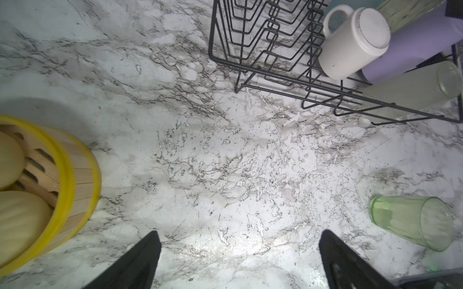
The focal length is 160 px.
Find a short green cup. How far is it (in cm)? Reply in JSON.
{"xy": [413, 222], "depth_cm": 26.6}
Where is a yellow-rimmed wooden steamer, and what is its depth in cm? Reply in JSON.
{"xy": [63, 180], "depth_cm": 18.0}
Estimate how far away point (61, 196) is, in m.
0.178
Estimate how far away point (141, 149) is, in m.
0.257
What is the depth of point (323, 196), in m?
0.325
